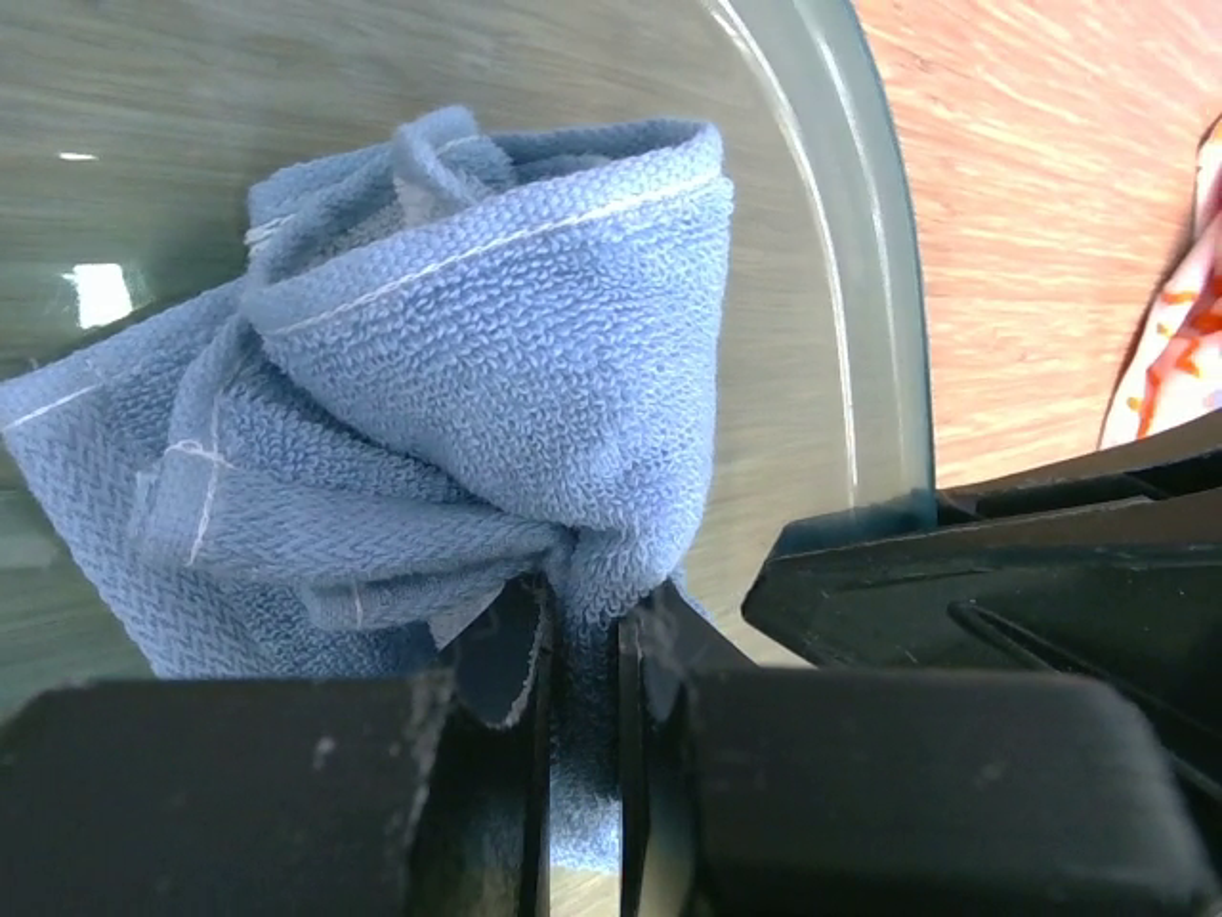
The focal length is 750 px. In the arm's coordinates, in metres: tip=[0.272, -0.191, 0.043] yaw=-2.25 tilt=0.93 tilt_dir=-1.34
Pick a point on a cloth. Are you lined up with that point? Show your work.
Cloth: at (1169, 386)
Going straight down, the gripper lands at: (505, 520)
Offset right in the image ≈ 0.430 m
Offset up in the image ≈ 0.009 m
Image right, in the arm's axes = (cos(yaw), sin(yaw)) = (cos(-2.25), sin(-2.25)) = (-0.628, -0.778)
Image up, in the arm's axes = (-sin(yaw), cos(yaw)) = (0.778, -0.628)
Move = offset right * image right + offset up * image up = 0.430 * (-0.628, -0.778) + 0.009 * (0.778, -0.628) = (-0.263, -0.340) m
Goal = tip + move = (0.272, -0.191) + (-0.263, -0.340) = (0.009, -0.531) m
Length of the move = sqrt((-0.263)^2 + (-0.340)^2) = 0.430 m
Lined up (within 0.02 m)? 0.430 >= 0.02, so no
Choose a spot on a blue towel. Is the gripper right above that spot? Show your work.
Blue towel: at (447, 392)
Going straight down, the gripper lands at: (505, 520)
Offset right in the image ≈ -0.045 m
Offset up in the image ≈ 0.036 m
Image right, in the arm's axes = (cos(yaw), sin(yaw)) = (cos(-2.25), sin(-2.25)) = (-0.628, -0.778)
Image up, in the arm's axes = (-sin(yaw), cos(yaw)) = (0.778, -0.628)
Move = offset right * image right + offset up * image up = -0.045 * (-0.628, -0.778) + 0.036 * (0.778, -0.628) = (0.056, 0.012) m
Goal = tip + move = (0.272, -0.191) + (0.056, 0.012) = (0.328, -0.179) m
Length of the move = sqrt(0.056^2 + 0.012^2) = 0.057 m
Lined up (within 0.02 m)? 0.057 >= 0.02, so no
